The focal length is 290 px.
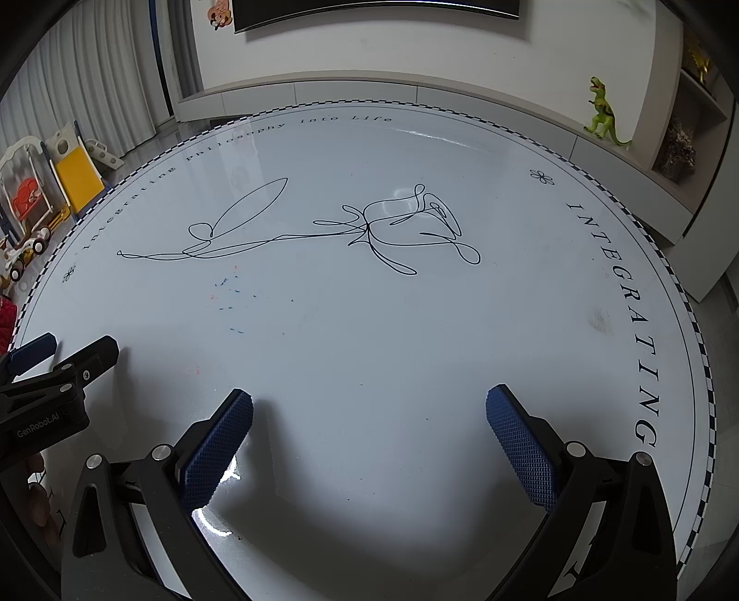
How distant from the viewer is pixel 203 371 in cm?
11.9

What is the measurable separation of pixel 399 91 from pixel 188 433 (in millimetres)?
1222

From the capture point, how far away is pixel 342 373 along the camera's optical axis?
0.399 ft

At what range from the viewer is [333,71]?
1054 millimetres

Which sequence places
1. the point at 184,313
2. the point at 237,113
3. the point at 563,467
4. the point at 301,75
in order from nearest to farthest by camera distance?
the point at 563,467, the point at 184,313, the point at 301,75, the point at 237,113

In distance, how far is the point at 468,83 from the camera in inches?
34.21

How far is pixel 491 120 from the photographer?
79.5cm

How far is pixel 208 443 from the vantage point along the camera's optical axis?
0.07m

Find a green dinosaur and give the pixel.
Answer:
(600, 115)

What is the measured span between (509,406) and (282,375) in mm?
94

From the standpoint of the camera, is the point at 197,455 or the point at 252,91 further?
the point at 252,91

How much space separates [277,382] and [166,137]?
10.191ft

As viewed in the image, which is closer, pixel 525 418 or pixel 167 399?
pixel 525 418

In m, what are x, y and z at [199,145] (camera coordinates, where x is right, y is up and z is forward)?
(-0.234, 0.231, 0.292)

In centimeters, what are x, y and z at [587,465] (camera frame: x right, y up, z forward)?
(6.0, -4.2, 5.2)

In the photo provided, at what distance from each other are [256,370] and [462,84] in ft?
4.21

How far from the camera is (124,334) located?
12.7 cm

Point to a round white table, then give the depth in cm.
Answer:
[369, 333], 13.4 cm

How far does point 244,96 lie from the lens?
1.16m
